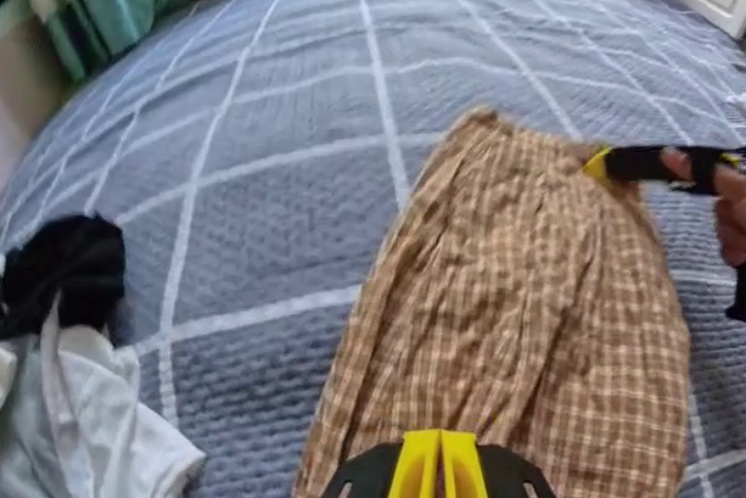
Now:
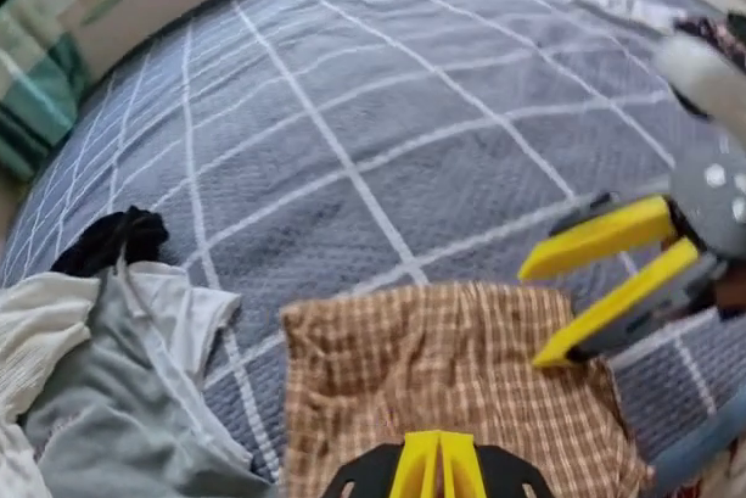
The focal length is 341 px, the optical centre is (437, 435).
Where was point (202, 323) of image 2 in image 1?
[143, 482]
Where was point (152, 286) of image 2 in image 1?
[83, 385]
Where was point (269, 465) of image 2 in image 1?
out of view
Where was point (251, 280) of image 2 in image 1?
[221, 435]
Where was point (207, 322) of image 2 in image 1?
[150, 485]
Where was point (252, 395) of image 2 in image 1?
out of view
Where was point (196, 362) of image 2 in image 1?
out of view
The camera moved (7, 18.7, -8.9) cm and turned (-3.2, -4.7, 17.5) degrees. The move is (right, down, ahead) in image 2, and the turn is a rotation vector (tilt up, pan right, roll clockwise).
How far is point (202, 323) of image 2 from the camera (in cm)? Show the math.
Same point in image 1: (143, 482)
Lens distortion: too large to triangulate
Depth by eye ≈ 28.0 cm
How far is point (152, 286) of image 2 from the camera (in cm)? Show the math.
Same point in image 1: (83, 385)
Lens distortion: too large to triangulate
Depth by eye ≈ 26.7 cm
